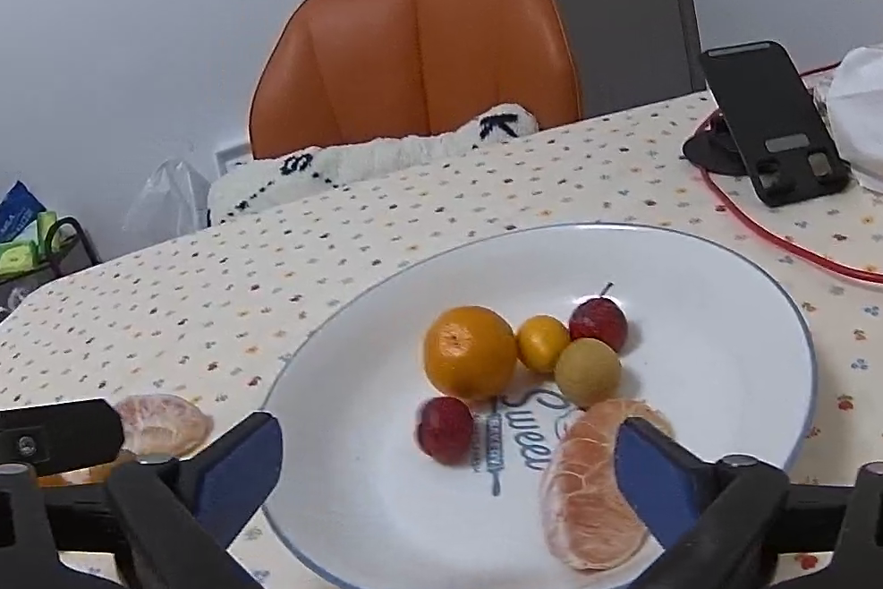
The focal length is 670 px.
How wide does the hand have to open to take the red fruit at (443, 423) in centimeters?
2.0 cm
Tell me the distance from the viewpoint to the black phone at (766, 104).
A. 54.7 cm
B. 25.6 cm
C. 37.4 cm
C.
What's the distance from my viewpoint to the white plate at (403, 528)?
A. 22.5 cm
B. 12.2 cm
A.
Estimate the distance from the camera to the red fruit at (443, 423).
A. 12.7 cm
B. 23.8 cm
B.
